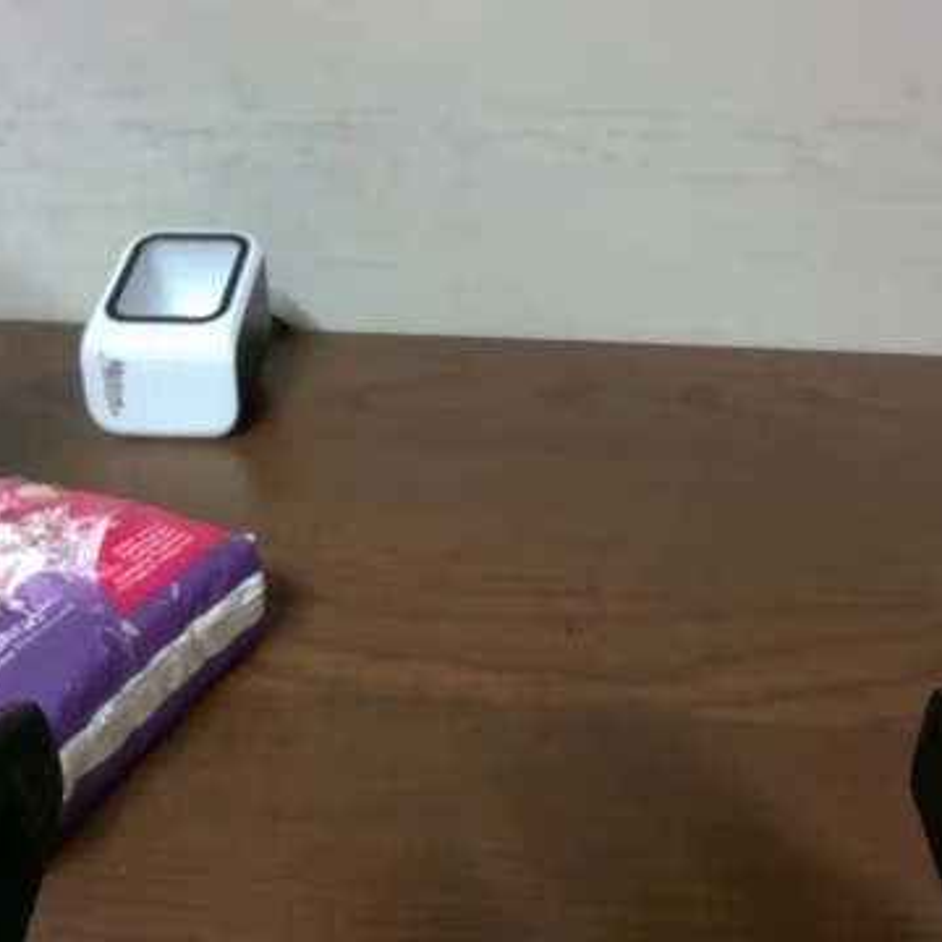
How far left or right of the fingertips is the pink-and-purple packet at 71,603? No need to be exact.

131 millimeters to the left.

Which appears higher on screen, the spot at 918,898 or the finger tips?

The finger tips.

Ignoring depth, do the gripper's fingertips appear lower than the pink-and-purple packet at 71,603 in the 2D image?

Yes.

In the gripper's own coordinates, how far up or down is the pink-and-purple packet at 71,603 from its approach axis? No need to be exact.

82 millimeters down.

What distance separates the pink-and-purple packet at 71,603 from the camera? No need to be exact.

274 millimeters.

